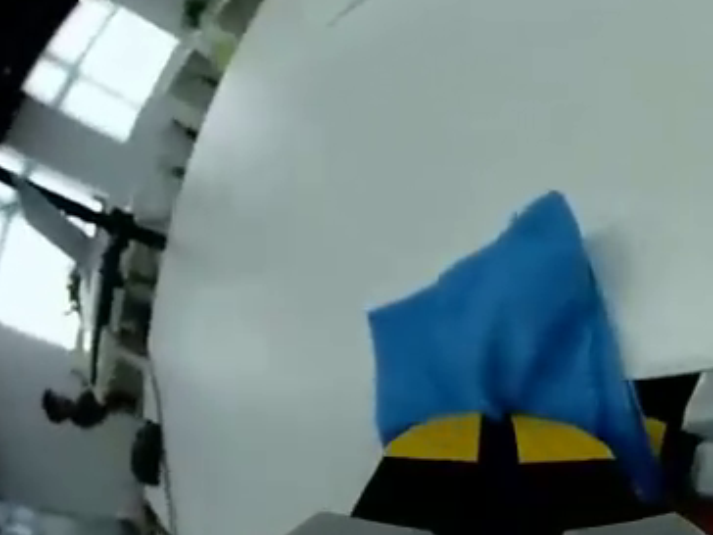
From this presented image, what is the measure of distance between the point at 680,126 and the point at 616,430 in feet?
0.348

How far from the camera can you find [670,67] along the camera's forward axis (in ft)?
0.358

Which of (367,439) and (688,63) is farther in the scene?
(367,439)

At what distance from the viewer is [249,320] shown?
318mm

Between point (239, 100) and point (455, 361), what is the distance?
58.1 cm

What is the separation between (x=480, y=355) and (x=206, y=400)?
32.6 centimetres

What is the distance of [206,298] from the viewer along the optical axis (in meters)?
0.418

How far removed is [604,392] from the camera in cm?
9.5

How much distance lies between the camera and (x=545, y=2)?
0.168m

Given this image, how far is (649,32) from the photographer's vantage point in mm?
118

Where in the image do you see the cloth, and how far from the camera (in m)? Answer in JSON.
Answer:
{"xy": [492, 334], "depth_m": 0.109}

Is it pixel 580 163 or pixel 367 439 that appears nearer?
pixel 580 163

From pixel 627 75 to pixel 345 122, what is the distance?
0.653 feet

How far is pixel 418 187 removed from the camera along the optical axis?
20.2cm

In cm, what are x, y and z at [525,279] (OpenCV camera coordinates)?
(4.7, 0.4, 10.8)

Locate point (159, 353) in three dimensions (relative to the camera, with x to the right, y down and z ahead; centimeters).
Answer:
(-29.8, 12.8, 55.4)

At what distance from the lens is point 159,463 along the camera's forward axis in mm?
477

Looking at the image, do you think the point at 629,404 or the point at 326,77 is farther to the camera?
the point at 326,77
